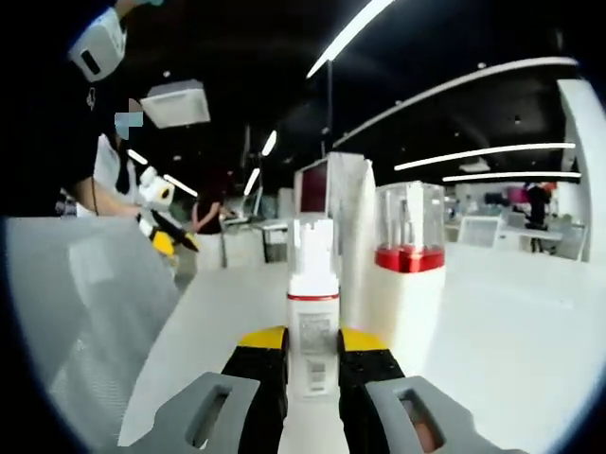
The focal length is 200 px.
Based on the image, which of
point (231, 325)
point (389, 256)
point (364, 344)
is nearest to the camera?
point (364, 344)

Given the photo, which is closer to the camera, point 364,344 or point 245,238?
point 364,344

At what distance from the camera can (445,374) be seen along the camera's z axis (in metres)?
0.128

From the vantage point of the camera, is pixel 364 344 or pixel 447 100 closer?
pixel 364 344

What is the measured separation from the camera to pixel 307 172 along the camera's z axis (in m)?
0.901

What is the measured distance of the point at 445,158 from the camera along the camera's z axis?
3.883 m

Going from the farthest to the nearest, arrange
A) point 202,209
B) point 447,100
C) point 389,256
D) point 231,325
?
point 447,100
point 202,209
point 231,325
point 389,256

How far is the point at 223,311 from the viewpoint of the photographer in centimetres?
29.1

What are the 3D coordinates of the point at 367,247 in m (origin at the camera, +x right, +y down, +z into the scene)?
(0.036, 0.007, 0.135)

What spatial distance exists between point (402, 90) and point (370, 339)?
3.366 m

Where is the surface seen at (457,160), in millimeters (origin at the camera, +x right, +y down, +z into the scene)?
(3533, -1913, 3792)

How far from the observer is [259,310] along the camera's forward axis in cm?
30.5

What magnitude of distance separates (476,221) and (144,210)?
1926mm

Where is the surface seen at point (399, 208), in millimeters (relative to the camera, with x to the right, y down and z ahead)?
(50, -17, 111)

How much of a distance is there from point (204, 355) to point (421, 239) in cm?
24.1

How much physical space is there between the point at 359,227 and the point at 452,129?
4.386 meters

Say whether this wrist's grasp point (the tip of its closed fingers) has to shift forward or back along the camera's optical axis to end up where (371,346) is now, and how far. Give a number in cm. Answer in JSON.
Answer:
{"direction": "back", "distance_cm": 4.2}

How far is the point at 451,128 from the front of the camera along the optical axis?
2854 millimetres

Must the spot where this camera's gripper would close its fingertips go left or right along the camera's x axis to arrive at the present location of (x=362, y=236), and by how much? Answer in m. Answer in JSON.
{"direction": "right", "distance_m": 0.021}

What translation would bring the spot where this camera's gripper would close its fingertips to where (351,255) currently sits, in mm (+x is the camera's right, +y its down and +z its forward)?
(16, -41, 20)

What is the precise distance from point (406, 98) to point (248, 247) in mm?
3166

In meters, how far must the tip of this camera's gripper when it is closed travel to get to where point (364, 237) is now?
0.060

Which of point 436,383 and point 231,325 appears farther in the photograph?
point 231,325

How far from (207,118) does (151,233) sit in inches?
119.87

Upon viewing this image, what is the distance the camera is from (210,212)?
184.8cm

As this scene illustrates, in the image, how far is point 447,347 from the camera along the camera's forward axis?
0.168m

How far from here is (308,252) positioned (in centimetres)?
10.1
